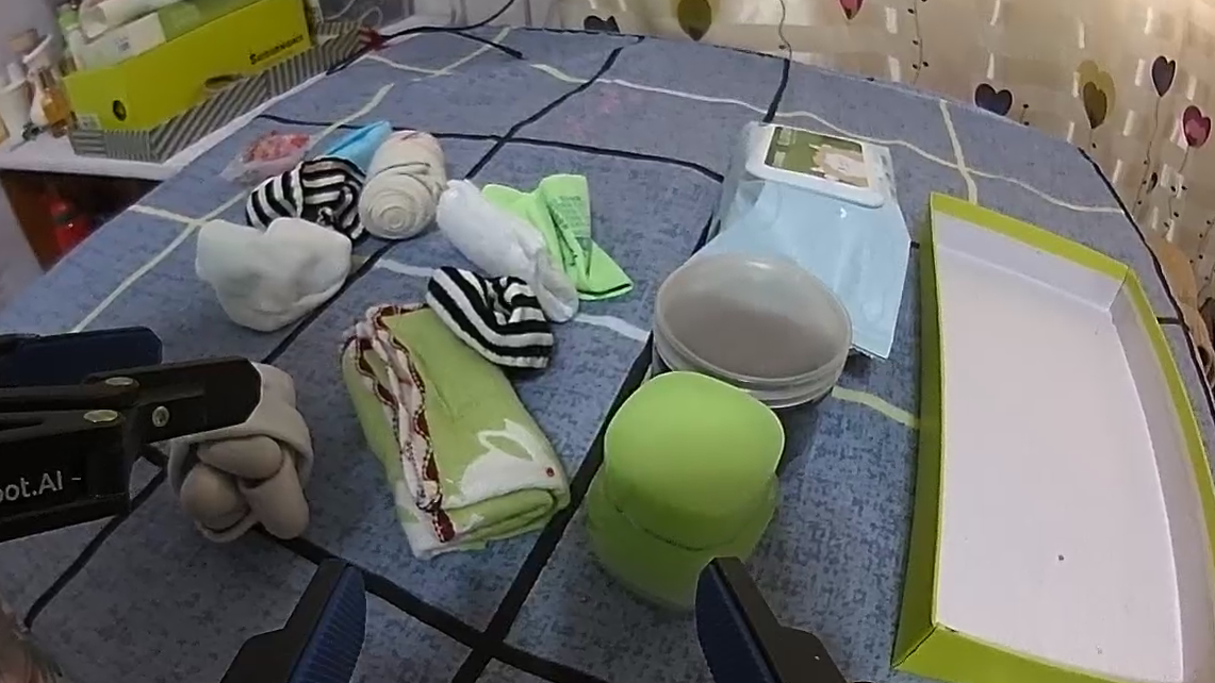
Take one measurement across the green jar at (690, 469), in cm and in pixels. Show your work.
True size ≈ 7.2 cm
Endpoints: (650, 601), (718, 381)
Size in the image = √((718 - 650)² + (601 - 381)²) = 230 px
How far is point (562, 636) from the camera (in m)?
0.203
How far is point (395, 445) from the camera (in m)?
0.230
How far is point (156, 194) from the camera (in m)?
0.460
